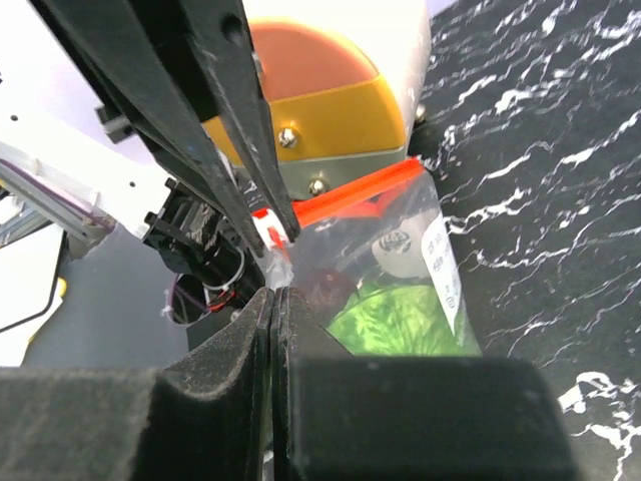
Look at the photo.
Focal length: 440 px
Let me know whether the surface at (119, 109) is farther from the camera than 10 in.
no
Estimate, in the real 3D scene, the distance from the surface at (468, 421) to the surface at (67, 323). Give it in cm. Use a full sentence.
The direct distance between the surface at (468, 421) and the surface at (67, 323) works out to 76.7 cm.
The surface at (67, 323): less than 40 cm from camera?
no
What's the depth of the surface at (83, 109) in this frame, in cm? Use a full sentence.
From where the picture was taken, the surface at (83, 109) is about 66.1 cm away.
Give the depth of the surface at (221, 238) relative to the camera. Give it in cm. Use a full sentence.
In this image, the depth of the surface at (221, 238) is roughly 50.6 cm.
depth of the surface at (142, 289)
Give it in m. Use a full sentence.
The surface at (142, 289) lies at roughly 0.636 m from the camera.
